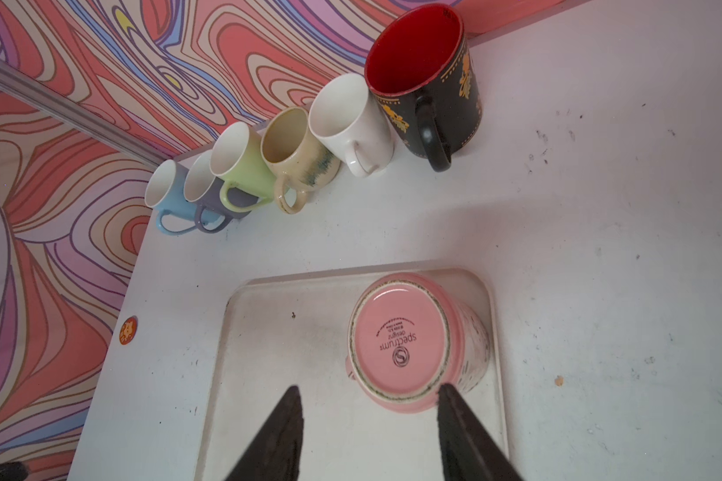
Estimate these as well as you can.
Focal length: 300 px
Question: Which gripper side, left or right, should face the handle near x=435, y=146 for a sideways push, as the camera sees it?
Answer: right

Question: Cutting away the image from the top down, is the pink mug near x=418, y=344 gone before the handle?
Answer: no

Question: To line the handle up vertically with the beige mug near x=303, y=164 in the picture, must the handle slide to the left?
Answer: yes

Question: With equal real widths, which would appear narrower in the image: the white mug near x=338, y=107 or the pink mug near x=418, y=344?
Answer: the white mug

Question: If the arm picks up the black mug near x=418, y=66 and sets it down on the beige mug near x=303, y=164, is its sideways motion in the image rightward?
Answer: no

